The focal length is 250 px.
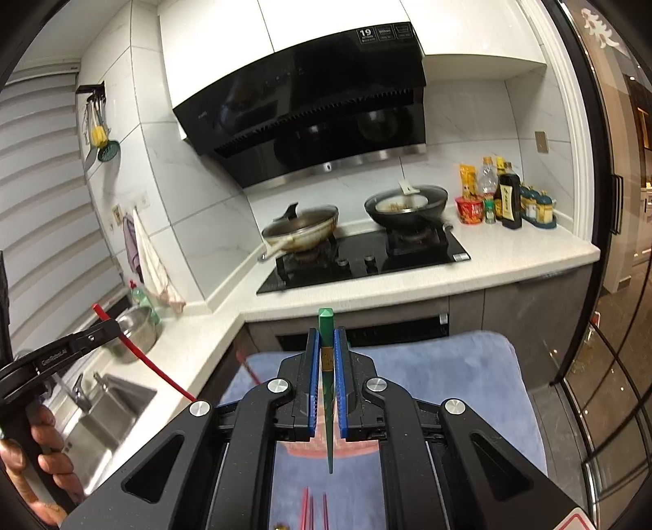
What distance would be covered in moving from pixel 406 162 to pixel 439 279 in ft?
2.10

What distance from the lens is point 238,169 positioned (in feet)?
3.42

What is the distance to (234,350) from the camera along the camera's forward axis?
2.465 feet

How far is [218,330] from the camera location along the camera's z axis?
748mm

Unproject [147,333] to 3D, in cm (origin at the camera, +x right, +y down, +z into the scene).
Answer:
(-64.8, 21.4, 72.1)

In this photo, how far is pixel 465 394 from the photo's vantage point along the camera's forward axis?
392mm

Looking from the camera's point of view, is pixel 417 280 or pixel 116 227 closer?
pixel 417 280

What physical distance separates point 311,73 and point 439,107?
628mm

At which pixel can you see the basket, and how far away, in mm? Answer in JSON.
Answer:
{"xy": [310, 449], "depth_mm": 361}

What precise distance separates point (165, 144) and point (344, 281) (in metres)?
0.82

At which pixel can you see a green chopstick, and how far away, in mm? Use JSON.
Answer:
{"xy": [326, 326], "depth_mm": 120}

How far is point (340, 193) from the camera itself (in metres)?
1.16

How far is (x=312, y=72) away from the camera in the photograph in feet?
2.00

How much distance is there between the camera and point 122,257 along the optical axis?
837 mm

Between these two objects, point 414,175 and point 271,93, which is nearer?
point 271,93

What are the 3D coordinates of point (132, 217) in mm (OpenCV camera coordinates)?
(-736, -216, 726)

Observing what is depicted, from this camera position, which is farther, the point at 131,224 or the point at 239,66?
the point at 131,224

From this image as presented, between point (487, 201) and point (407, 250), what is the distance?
18.03 inches

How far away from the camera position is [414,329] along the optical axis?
29.74 inches
